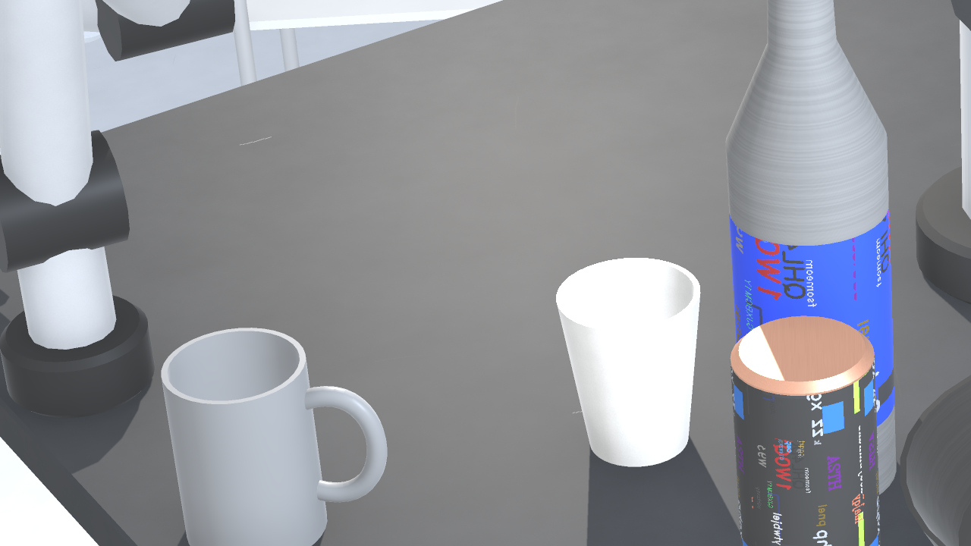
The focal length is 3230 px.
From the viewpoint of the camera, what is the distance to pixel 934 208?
69.53 inches

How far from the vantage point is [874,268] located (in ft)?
5.020

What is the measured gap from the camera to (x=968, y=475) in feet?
5.178

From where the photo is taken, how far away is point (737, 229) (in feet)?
5.027

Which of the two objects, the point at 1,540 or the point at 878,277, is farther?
the point at 1,540

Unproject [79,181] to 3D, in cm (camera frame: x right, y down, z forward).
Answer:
(-20.9, -4.7, 166.6)

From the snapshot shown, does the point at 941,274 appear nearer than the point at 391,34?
Yes

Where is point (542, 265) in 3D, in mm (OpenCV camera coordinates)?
(32, -4, 1819)

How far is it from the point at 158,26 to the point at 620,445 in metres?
0.365

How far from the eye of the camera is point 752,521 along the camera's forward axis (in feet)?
4.958

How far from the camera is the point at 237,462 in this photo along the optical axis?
1556mm

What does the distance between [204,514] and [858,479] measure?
0.322 meters

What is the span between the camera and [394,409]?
1700 millimetres

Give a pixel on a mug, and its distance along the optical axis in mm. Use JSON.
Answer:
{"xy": [256, 440], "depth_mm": 1551}

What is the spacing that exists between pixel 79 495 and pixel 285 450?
0.511ft

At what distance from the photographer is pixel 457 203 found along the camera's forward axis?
189.2 cm

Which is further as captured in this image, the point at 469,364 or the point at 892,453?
the point at 469,364

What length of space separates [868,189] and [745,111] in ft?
0.223
